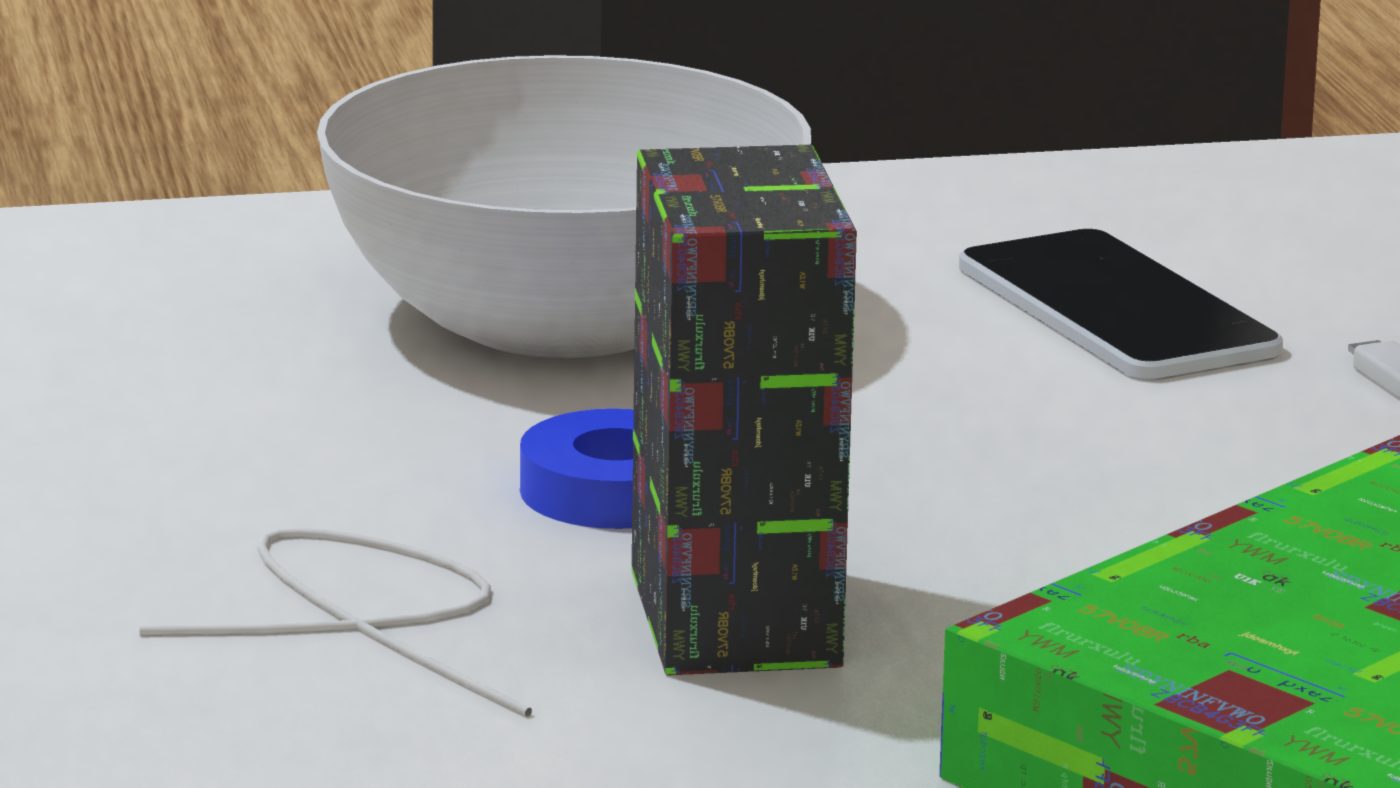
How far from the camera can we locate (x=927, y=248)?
6.841 ft

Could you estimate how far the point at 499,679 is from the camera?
1675 millimetres

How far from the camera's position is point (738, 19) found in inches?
115.88

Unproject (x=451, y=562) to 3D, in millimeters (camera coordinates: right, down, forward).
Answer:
(-89, 60, 1759)

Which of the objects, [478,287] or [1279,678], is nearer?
[1279,678]

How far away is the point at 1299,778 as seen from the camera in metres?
1.50

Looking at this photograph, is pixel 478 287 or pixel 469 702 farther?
pixel 478 287

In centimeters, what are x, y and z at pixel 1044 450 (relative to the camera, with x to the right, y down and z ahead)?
(13.2, 2.2, 187.6)

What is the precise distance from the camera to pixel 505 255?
1.89 m

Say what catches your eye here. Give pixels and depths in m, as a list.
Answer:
- phone [1120,304]: 2.002 m
- bowl [525,162]: 2.058 m

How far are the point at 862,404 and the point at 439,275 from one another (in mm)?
172

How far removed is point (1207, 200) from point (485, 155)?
12.86 inches

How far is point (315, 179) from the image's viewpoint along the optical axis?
14.073 feet

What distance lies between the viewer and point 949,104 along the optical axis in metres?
2.99

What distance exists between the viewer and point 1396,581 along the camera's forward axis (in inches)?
64.14

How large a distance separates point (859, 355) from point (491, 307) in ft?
0.51

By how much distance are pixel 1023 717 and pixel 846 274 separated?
6.50 inches
